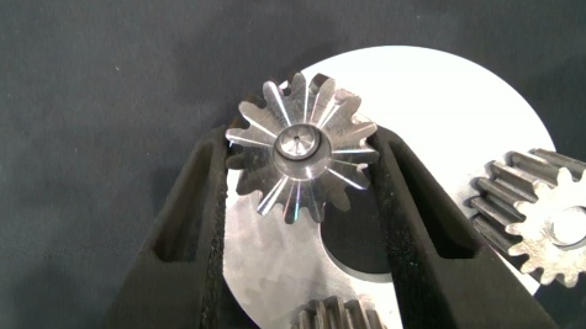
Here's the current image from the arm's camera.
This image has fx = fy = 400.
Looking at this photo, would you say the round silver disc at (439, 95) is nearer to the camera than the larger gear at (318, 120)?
nope

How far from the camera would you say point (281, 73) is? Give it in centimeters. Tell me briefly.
Maybe 15.4 cm.

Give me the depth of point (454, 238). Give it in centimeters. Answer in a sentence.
It's 8.5 cm away.

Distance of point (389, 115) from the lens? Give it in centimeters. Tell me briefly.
Roughly 14.8 cm from the viewpoint.

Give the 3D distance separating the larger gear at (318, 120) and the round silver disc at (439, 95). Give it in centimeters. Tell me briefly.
Around 6.0 cm.

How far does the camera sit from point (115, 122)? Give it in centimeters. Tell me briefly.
Somewhere near 15.7 cm.

